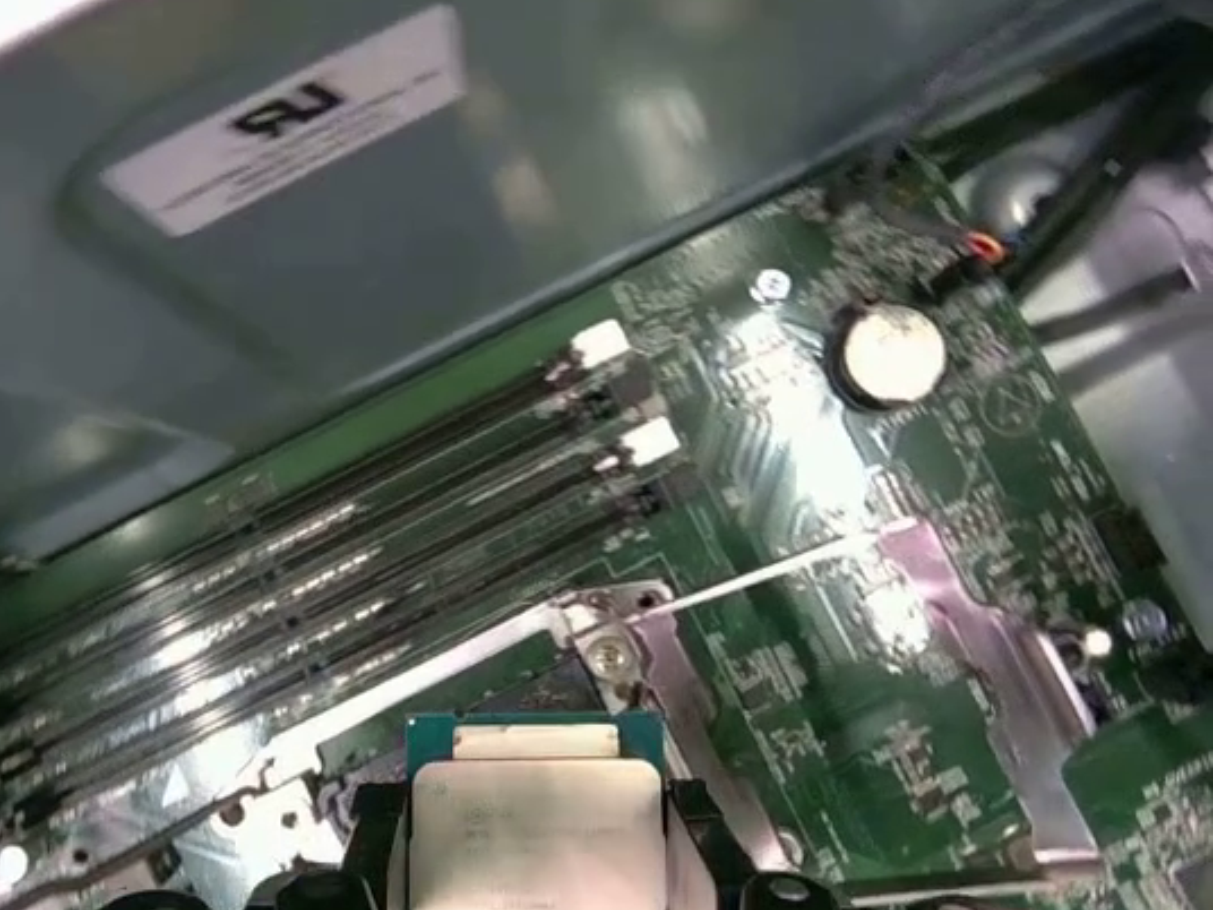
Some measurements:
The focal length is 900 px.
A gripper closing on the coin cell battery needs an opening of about 0.9 inches.
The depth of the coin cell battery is 7.0 inches.
